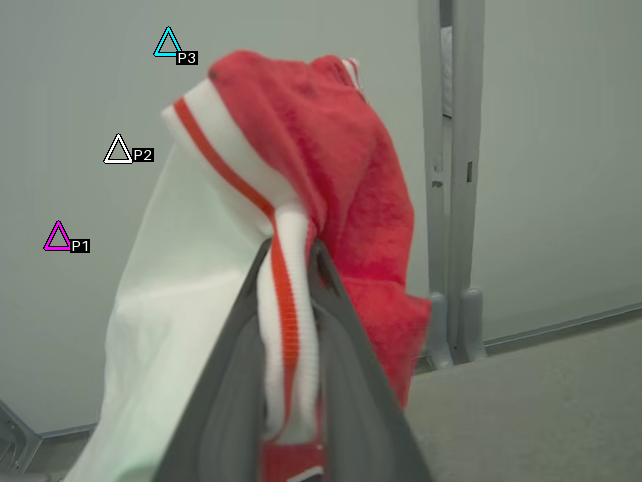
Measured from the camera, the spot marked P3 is 39.3 centimeters away.
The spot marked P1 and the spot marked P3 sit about 36.1 centimeters from each other.
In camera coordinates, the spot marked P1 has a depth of 49.0 centimeters.
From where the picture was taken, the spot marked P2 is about 44.4 centimeters away.
